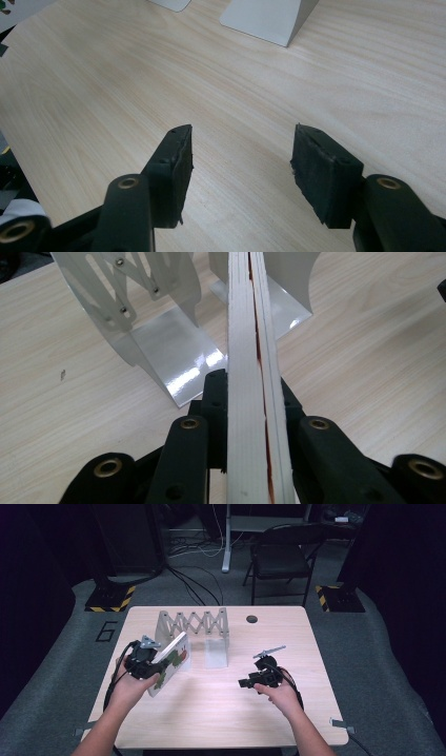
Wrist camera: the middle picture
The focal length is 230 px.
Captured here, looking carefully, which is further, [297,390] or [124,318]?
[124,318]

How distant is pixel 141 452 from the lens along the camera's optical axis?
0.255 metres

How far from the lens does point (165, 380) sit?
0.942 feet

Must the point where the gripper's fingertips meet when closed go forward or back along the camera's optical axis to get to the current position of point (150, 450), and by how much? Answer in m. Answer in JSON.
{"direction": "forward", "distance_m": 0.141}

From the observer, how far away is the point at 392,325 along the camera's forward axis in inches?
11.91

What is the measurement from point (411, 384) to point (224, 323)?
243 millimetres

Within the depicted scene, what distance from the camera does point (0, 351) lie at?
1.042 feet

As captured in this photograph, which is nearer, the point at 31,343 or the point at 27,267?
the point at 31,343

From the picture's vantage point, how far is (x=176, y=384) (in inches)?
11.17

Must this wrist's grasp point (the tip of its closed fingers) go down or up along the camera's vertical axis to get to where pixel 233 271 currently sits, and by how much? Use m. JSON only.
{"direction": "up", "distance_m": 0.057}

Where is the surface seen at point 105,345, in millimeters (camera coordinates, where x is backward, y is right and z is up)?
(-313, -162, 45)

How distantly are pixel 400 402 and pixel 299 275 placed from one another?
0.645 feet

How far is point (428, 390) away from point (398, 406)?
0.043 metres

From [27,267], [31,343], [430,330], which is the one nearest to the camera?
[430,330]

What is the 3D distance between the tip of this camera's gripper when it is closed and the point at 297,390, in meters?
0.180

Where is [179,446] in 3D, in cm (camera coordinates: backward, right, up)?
(-6.4, -1.2, -1.9)

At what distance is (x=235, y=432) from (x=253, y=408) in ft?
0.033

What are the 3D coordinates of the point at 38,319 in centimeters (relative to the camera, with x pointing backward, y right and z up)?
(-33.5, -27.4, 8.7)

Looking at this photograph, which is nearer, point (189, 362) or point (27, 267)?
point (189, 362)

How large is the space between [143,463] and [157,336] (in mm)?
268

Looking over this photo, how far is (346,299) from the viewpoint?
1.057 ft

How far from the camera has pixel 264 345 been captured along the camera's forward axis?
0.085 meters

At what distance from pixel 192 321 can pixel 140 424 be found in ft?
0.504

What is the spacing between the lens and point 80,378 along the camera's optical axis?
0.295 metres

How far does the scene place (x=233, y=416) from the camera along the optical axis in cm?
7.2

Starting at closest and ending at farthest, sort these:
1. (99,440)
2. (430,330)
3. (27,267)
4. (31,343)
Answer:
1. (99,440)
2. (430,330)
3. (31,343)
4. (27,267)

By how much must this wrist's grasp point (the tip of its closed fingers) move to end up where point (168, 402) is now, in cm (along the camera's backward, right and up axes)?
(-16.3, -7.5, -2.2)
